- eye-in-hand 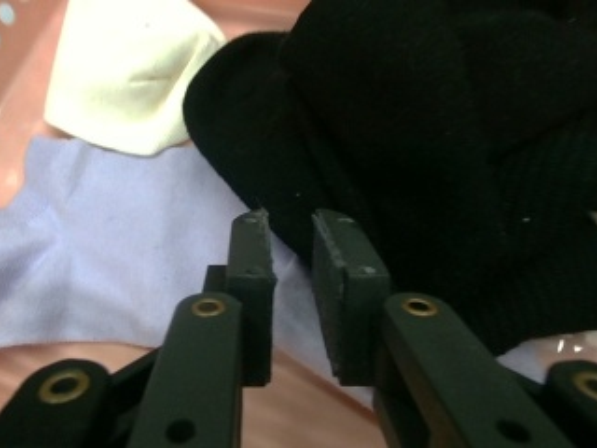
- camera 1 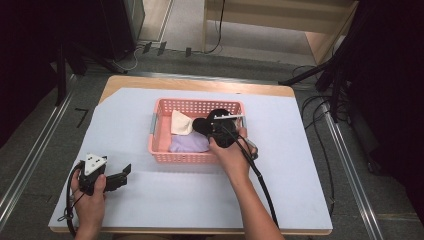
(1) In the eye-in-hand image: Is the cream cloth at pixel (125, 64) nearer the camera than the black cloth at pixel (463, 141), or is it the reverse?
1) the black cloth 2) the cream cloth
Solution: 1
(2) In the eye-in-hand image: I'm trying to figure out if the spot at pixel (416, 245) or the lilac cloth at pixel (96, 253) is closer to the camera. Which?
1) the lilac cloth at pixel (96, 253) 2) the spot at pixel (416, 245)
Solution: 2
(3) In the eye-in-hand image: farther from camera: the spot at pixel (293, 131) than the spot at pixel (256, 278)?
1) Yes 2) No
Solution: 1
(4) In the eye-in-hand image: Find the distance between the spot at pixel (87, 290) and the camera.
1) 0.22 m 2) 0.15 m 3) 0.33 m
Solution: 2
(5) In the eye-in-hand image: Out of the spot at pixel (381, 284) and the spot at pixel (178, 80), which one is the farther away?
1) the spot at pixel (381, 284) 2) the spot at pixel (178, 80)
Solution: 2
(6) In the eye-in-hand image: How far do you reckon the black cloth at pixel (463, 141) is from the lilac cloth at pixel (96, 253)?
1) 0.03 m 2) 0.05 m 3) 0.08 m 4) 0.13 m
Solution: 4
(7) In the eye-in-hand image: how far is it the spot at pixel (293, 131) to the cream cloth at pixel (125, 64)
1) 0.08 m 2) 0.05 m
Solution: 1
